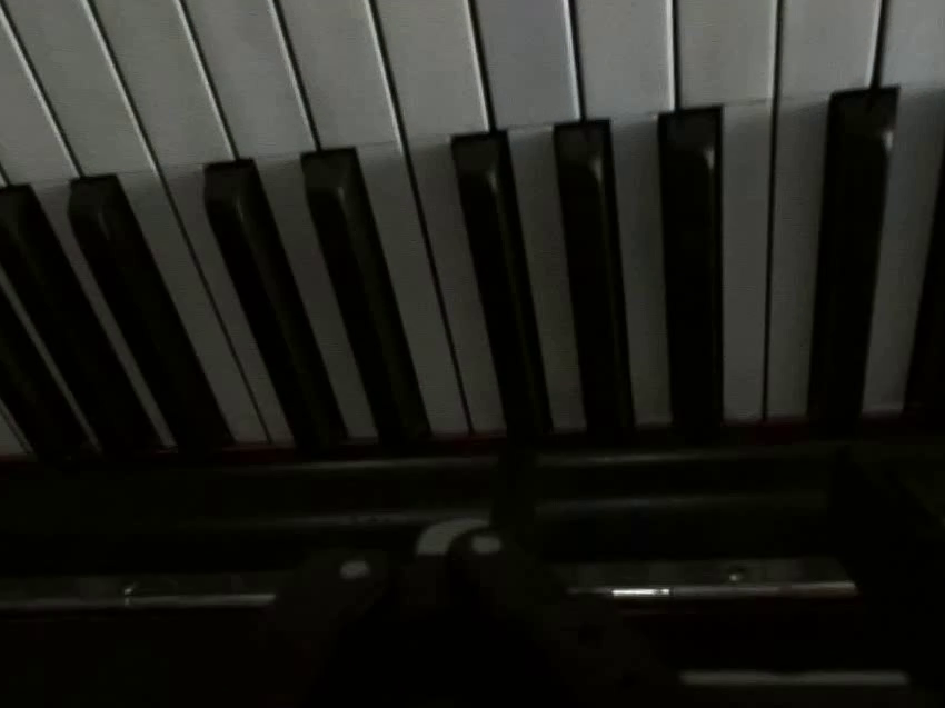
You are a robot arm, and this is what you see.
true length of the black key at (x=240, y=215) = 3.6 inches.
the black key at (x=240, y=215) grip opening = 0.6 inches.
